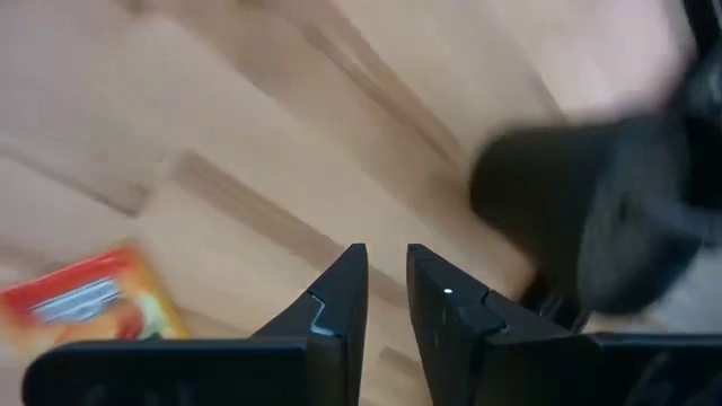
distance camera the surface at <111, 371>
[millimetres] 33
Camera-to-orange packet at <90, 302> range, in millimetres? 178
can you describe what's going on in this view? a black two-fingered gripper is pointing over a light wooden surface with darker streaks in the grain. there's a colourful red, orange and yellow packet at the lower left and a blurry dark object on the right. the whole shot is pretty out of focus apart from the gripper.
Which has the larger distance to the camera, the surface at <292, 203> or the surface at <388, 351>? surface at <388, 351>
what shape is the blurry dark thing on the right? it looks roughly cylindrical, with a rounded end.
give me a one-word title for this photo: gripper
